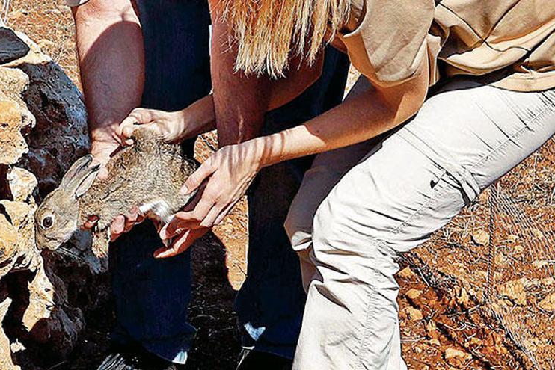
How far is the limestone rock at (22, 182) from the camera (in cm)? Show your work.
Edge pixels: (21, 167), (21, 201)
Real size ≈ 9.8 cm
Apparent size = 201 − 167 = 34 px
Focal length ≈ 920 px
Distance from the camera = focal length × real size / apparent size = 920 × 9.8 / 34 = 265.2 cm
